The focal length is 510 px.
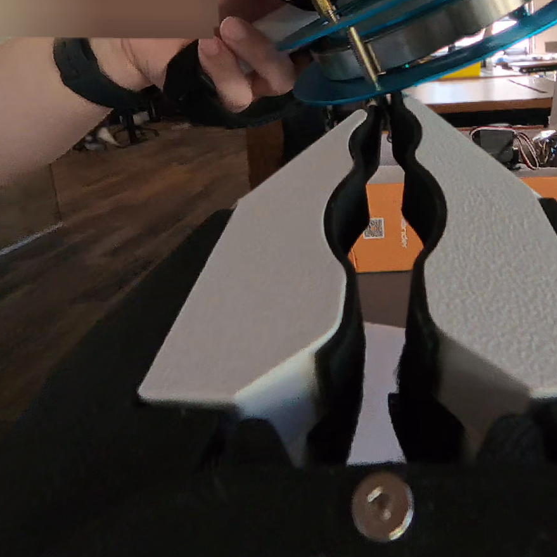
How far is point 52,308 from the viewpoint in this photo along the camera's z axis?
2.41m

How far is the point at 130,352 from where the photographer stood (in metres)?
0.08

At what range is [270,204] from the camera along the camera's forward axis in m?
0.10

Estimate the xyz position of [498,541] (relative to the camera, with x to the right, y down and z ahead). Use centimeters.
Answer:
(2.1, 2.4, 5.2)

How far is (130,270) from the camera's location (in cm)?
268.8

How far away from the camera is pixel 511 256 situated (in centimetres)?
8.0

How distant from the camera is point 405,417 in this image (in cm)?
28.7

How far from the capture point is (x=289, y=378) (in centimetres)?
7.3

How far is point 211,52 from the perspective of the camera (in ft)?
0.76

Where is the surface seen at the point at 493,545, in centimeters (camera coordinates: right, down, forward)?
(2.1, 2.4, 5.2)

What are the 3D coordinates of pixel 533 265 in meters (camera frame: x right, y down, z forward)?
(0.041, -0.002, 0.078)

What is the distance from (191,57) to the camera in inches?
9.54
